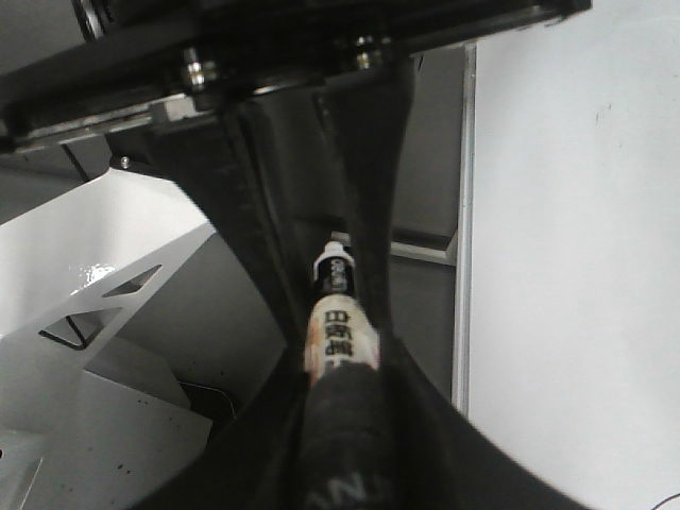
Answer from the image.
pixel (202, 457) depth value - 7.2 centimeters
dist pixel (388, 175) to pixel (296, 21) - 4.2 centimeters
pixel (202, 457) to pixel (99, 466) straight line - 61.3 centimeters
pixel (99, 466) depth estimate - 58.8 centimeters
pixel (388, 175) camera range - 13.2 centimeters
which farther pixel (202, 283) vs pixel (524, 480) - pixel (202, 283)
